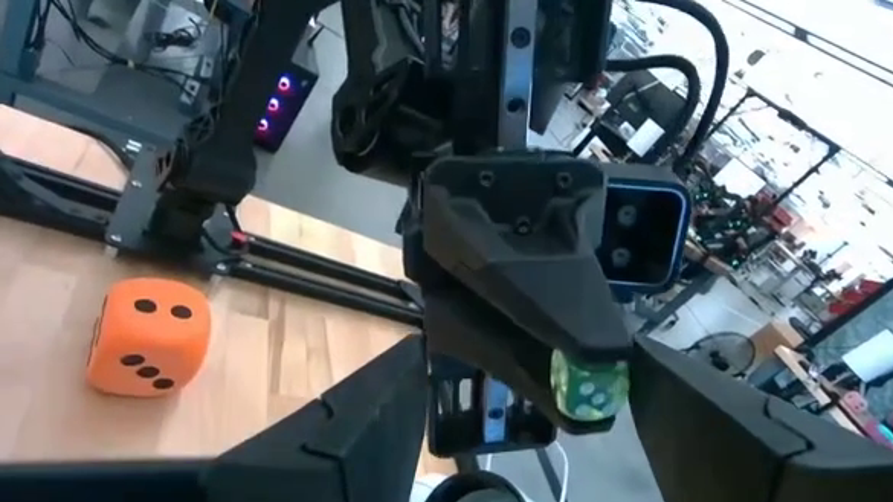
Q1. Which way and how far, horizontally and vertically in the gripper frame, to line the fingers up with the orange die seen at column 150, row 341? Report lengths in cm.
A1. 29.9 centimeters left / 14.4 centimeters down.

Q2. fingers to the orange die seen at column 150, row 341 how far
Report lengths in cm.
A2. Roughly 43.2 centimeters.

